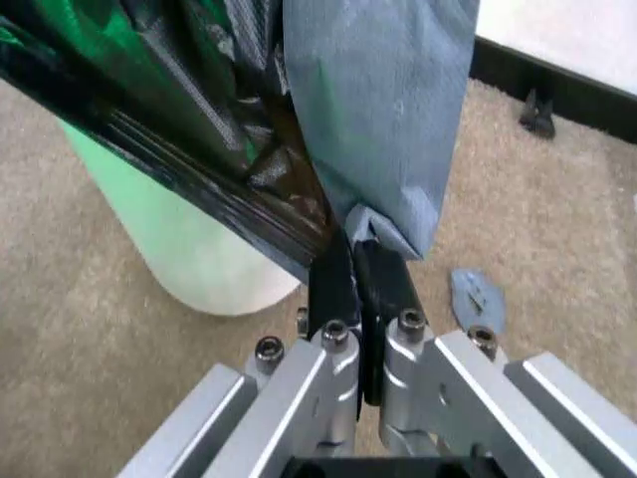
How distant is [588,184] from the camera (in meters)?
0.45

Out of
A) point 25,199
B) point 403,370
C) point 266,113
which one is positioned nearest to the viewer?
point 403,370

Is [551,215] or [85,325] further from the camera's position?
[551,215]

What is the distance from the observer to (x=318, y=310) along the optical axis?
0.10 m

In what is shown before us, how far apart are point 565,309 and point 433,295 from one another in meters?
0.15

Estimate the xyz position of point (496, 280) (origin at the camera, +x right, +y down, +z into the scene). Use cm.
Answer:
(20.7, 3.3, 36.9)

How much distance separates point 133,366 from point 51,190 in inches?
7.86

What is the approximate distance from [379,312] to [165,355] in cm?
26.1

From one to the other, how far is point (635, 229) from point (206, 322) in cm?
53.8

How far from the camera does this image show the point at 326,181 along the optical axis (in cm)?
13.7

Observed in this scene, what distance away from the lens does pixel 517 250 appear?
39.0 cm

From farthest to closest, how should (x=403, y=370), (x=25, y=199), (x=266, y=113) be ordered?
(x=25, y=199)
(x=266, y=113)
(x=403, y=370)

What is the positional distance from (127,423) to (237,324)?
10.9 cm

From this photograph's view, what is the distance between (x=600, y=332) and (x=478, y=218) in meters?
0.15

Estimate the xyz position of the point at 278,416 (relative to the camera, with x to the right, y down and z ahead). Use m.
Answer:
(-0.007, 0.026, 0.064)

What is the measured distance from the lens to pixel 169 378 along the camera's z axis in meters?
0.29

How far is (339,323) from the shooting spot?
3.61 inches

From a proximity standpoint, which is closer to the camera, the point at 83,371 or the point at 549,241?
the point at 83,371

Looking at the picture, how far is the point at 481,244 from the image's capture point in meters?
0.39

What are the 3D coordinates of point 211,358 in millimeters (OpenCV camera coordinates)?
(-97, 81, 301)

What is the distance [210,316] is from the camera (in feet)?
1.04

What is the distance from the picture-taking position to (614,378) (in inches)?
12.82

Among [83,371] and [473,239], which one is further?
[473,239]
